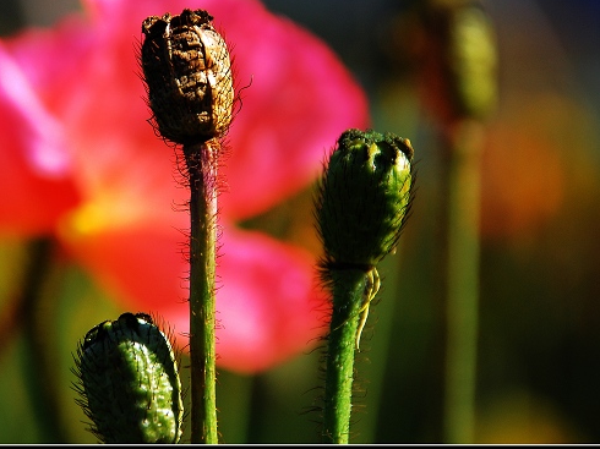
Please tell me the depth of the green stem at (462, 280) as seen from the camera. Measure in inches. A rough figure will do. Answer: Depth: 7in.
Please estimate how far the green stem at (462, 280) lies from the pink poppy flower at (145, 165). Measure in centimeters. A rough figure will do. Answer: 4cm
